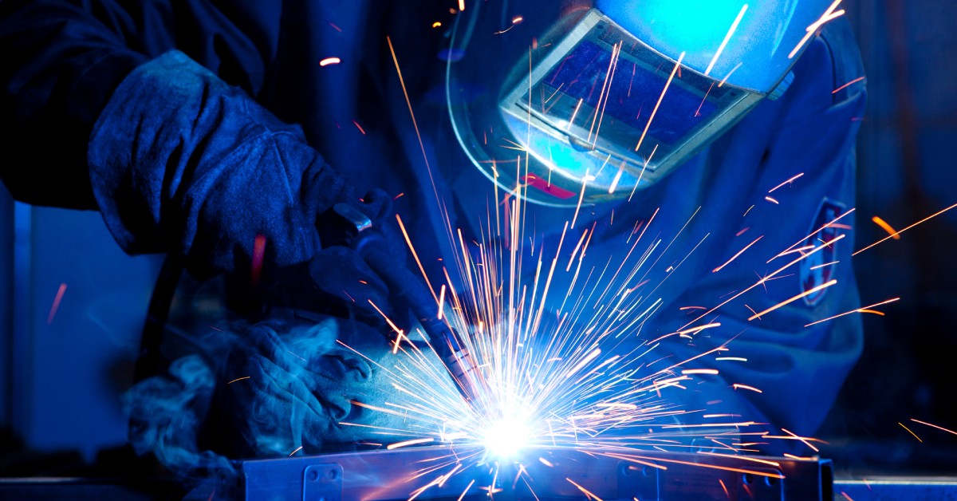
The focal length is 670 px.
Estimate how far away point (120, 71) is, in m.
0.579
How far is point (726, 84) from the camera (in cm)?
57.4
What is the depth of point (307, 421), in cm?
55.3
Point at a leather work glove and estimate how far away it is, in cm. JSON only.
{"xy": [207, 175], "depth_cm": 55.7}
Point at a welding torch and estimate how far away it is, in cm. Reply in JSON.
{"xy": [410, 297], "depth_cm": 53.5}
